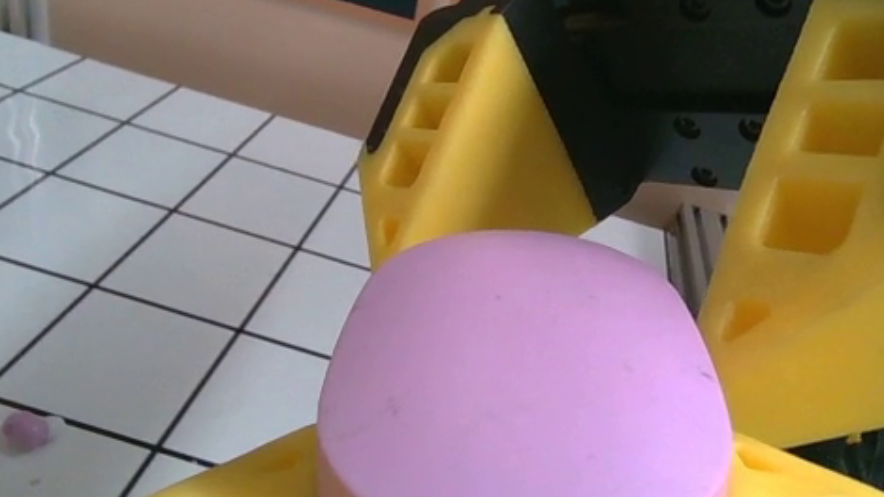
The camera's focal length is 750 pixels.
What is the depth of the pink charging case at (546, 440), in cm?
6.6
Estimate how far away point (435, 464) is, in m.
0.060
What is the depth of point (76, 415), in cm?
39.6
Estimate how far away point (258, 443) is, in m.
0.411
